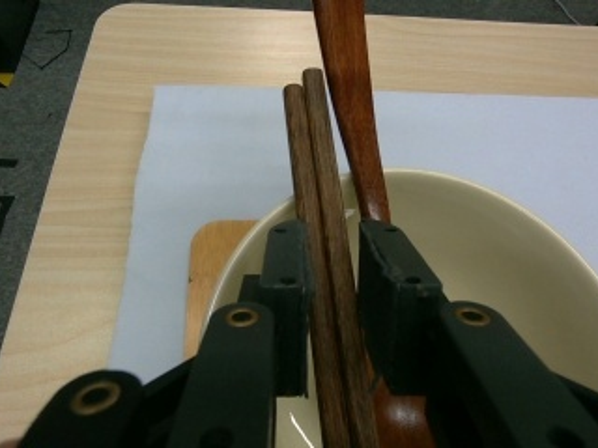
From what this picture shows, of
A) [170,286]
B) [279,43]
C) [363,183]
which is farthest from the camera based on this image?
[279,43]

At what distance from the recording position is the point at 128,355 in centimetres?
16.6

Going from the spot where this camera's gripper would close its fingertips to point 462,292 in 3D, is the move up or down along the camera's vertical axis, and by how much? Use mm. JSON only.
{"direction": "down", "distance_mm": 19}

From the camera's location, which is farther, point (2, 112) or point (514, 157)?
point (2, 112)

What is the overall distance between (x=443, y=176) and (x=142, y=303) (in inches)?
5.25

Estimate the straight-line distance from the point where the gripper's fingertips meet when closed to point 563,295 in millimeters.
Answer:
78

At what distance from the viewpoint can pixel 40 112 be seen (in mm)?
1013

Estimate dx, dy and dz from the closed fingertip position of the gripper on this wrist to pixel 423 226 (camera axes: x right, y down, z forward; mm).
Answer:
(36, -7, 33)

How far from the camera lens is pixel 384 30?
0.298 meters

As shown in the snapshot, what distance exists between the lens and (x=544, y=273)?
0.131 metres

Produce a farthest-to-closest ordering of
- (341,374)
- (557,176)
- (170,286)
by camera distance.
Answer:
(557,176) → (170,286) → (341,374)

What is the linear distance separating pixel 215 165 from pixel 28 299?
11.0cm

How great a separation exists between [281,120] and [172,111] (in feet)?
0.198

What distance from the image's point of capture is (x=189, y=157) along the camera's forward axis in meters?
0.212

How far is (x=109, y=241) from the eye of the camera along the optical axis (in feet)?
0.680

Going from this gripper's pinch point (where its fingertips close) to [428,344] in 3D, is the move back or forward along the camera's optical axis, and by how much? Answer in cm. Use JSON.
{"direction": "back", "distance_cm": 3.8}

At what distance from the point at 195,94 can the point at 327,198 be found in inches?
6.42

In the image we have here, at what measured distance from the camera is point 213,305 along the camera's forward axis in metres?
0.093

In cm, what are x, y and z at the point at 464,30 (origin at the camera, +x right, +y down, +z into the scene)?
(12.5, -14.7, 30.6)

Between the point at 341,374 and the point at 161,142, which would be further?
the point at 161,142

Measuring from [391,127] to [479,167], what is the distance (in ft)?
0.174

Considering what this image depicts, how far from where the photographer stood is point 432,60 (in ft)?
0.942

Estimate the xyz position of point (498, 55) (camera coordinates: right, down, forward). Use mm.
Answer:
(146, -124, 295)

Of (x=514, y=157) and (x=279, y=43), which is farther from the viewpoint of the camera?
(x=279, y=43)

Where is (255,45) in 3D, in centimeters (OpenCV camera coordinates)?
(-3.0, -12.4, 28.0)

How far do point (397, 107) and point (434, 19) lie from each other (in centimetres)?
12.1

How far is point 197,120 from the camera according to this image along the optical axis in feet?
0.732
